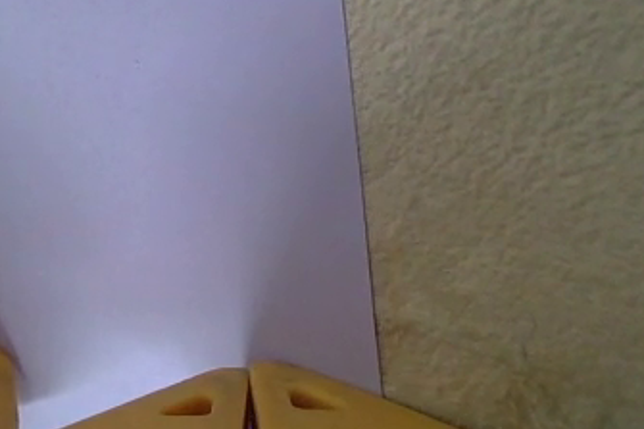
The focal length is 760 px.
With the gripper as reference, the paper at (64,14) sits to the left.
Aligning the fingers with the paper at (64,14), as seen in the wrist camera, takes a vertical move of 0.045m up.
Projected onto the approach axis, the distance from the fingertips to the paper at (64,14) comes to 0.012m.
